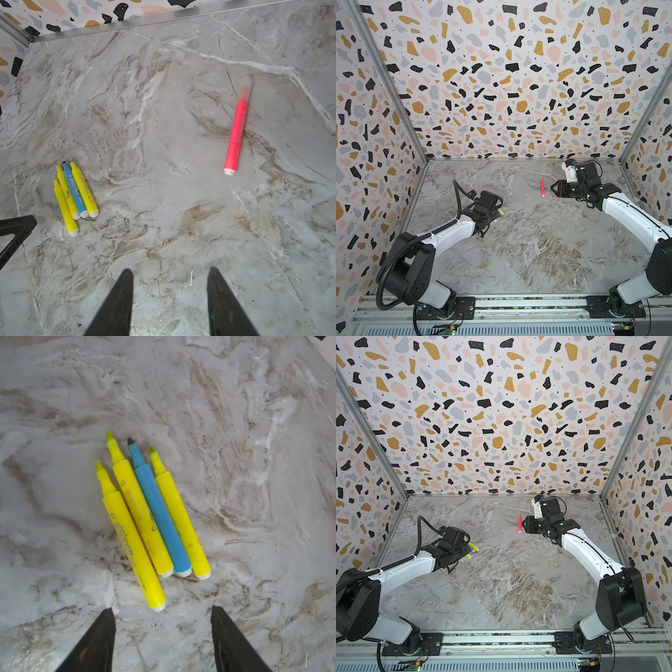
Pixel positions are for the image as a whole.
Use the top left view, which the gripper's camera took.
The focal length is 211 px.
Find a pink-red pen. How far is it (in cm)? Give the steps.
Location: (234, 136)
Endpoints: (229, 175), (248, 76)
Apparent span = sqrt((248 - 229)^2 + (175 - 76)^2) = 101 px
Actual span: about 14.1 cm
Depth = focal length * actual span / apparent span = 211 * 14.1 / 101 = 29.5 cm
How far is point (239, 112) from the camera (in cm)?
28.9
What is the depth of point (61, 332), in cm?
32.4
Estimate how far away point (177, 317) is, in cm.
26.3
